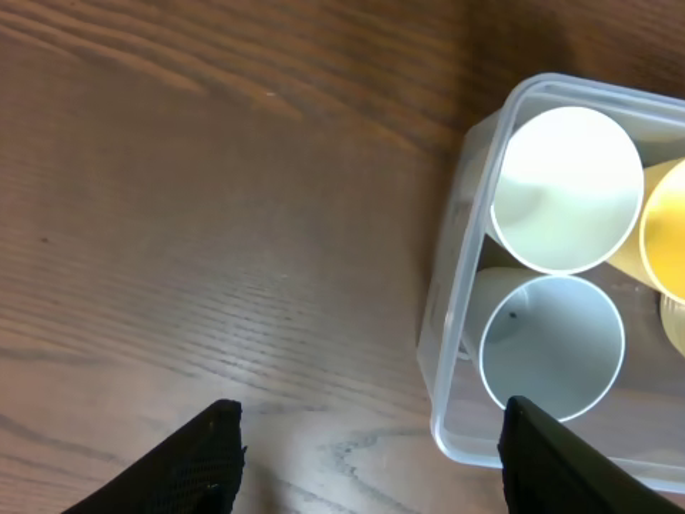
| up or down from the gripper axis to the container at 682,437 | down |
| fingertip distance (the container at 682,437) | 36.6 cm |
